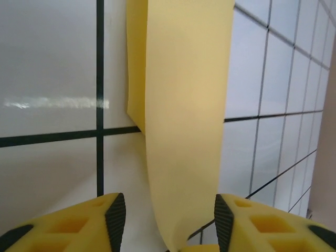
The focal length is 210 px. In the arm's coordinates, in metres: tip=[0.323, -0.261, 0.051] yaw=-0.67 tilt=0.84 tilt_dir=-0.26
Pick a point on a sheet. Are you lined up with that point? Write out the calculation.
Sheet: pixel (187, 105)
Where the gripper would land if lowered straight down: (120, 178)
Offset right in the image ≈ 0.052 m
Offset up in the image ≈ 0.040 m
Image right, in the arm's axes = (cos(yaw), sin(yaw)) = (cos(-0.67), sin(-0.67)) = (0.784, -0.621)
Image up, in the arm's axes = (-sin(yaw), cos(yaw)) = (0.621, 0.784)
Move = offset right * image right + offset up * image up = 0.052 * (0.784, -0.621) + 0.040 * (0.621, 0.784) = (0.066, -0.001) m
Target = tip + move = (0.323, -0.261) + (0.066, -0.001) = (0.389, -0.262) m
Length of the move = sqrt(0.066^2 + (-0.001)^2) = 0.066 m
Lined up (within 0.02 m)? 0.066 >= 0.02, so no
